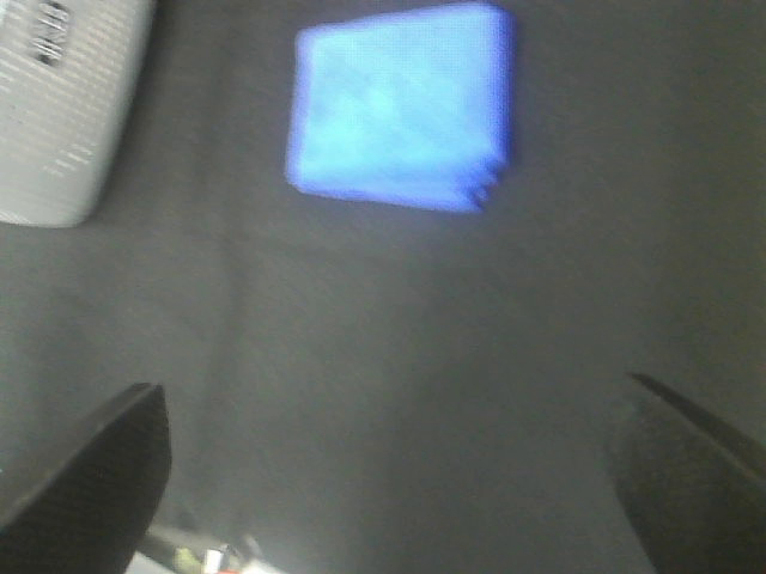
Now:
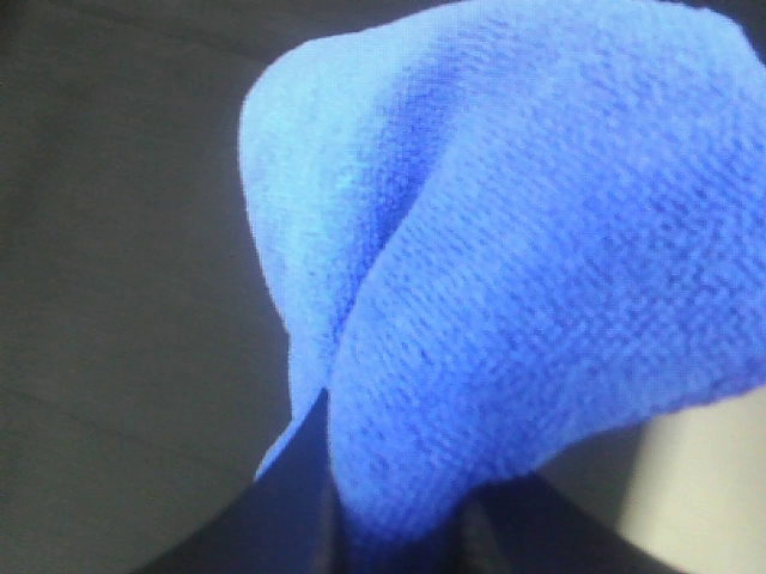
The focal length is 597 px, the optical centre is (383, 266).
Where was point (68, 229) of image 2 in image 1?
[244, 107]
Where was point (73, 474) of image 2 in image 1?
[267, 284]
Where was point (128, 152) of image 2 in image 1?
[279, 39]
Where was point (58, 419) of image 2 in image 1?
[252, 246]
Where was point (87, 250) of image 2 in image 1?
[258, 120]
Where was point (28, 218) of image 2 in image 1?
[215, 107]
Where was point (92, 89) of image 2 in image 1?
[249, 0]
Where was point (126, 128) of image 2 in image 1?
[276, 22]
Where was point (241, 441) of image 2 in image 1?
[389, 240]
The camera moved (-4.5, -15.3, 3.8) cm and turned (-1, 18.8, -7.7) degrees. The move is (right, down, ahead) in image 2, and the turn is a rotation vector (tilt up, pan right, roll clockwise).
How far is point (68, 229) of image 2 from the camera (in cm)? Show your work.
Same point in image 1: (244, 107)
Lens distortion: small
Without the rotation = (244, 107) rotated by (1, -18.8, 7.7) degrees = (39, 38)
Shift in y = 38 - 229 = -191 px
Pixels from centre = 38 - 266 = -228 px
Depth = (focal length · move down - pixels from centre · move ahead) / shift = (597 · (-15.3) - (-228) · 3.8) / (-191) = (-9134.1 - (-866.4)) / (-191) = -8267.7 / (-191) = 43.3 cm
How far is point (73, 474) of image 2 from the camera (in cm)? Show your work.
Same point in image 1: (267, 284)
Lens distortion: small
Without the rotation = (267, 284) rotated by (1, -18.8, 7.7) degrees = (41, 243)
Shift in y = 243 - 474 = -231 px
Pixels from centre = 243 - 266 = -23 px
Depth = (focal length · move down - pixels from centre · move ahead) / shift = (597 · (-15.3) - (-23) · 3.8) / (-231) = (-9134.1 - (-87.4)) / (-231) = -9046.7 / (-231) = 39.2 cm
